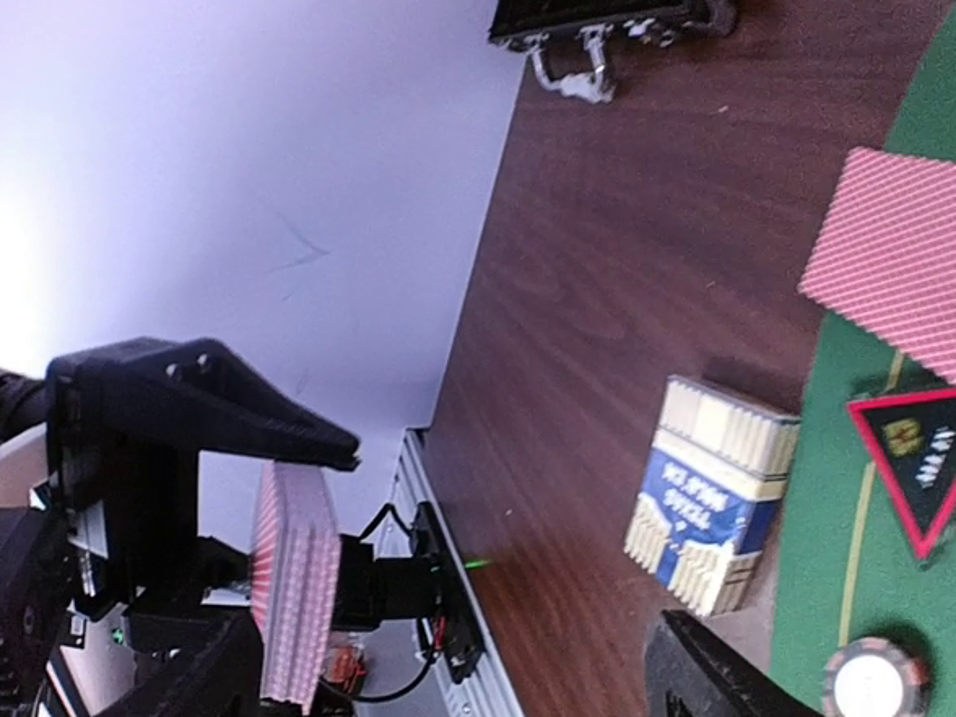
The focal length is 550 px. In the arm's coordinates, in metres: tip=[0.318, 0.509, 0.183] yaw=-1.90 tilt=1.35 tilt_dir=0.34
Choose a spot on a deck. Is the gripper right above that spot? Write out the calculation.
Deck: at (293, 589)
Where the gripper would land: (881, 573)
Gap right in the image ≈ -0.041 m
Gap up in the image ≈ 0.012 m, after correcting for the viewing angle (in raw pixels, the point is below the landing spot)
Image right, in the arm's axes = (cos(yaw), sin(yaw)) = (cos(-1.90), sin(-1.90)) = (-0.323, -0.946)
Image up, in the arm's axes = (-sin(yaw), cos(yaw)) = (0.946, -0.323)
Move = gap right × image right + gap up × image up = -0.041 × (-0.323, -0.946) + 0.012 × (0.946, -0.323) = (0.025, 0.035) m
New position = tip + move = (0.318, 0.509) + (0.025, 0.035) = (0.343, 0.544) m
Length of the move = √(0.025² + 0.035²) = 0.043 m
Lined up (within 0.02 m)? 0.043 ≥ 0.02, so no
